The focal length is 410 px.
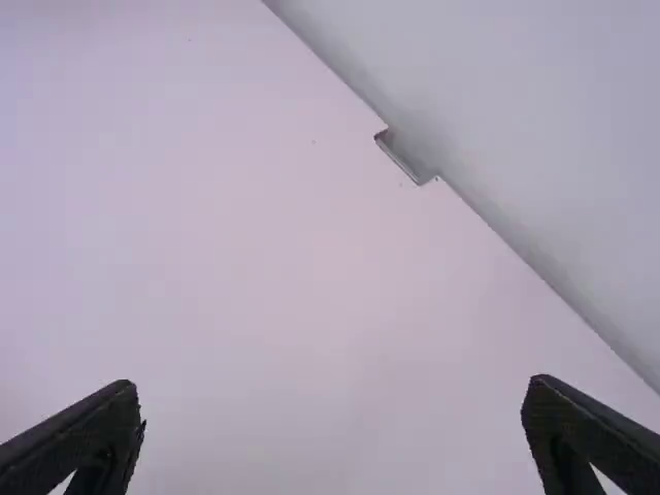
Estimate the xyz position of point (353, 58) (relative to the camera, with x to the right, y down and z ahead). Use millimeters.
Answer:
(22, -198, 410)

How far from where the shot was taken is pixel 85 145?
271 millimetres

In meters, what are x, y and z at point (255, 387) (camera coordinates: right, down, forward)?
(-0.043, 0.077, 0.230)

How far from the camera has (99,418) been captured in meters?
0.079

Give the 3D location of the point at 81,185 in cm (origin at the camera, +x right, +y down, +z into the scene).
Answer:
(-15.9, -4.3, 25.6)

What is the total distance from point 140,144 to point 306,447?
0.230 m

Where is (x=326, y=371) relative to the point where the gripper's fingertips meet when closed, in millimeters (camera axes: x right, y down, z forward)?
(-4, 39, 154)

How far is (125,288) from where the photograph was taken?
0.234m

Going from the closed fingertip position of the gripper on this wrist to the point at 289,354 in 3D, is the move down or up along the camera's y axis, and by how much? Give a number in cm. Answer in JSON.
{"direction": "down", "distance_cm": 2.7}

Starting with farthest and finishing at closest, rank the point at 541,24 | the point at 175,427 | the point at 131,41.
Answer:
1. the point at 131,41
2. the point at 541,24
3. the point at 175,427

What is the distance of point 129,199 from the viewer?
10.33 inches

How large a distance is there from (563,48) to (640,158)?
0.095 meters

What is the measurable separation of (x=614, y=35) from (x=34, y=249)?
382 millimetres

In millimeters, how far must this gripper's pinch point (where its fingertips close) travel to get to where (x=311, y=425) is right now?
150

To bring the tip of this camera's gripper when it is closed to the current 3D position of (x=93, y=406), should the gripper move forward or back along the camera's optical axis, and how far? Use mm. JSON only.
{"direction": "back", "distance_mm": 17}

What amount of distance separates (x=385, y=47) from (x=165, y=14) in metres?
0.204

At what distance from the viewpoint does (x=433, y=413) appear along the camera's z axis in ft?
0.847

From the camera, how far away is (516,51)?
1.004ft

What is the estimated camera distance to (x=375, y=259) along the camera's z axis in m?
0.306

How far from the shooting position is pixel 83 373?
0.674 feet

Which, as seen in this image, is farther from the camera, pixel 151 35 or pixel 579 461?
pixel 151 35

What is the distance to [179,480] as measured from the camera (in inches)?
7.74

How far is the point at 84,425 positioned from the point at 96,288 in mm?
178

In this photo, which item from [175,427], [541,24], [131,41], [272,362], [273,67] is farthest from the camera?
[273,67]

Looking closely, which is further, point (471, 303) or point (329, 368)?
point (471, 303)

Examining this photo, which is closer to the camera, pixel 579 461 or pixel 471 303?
pixel 579 461

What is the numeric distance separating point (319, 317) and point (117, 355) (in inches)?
4.67
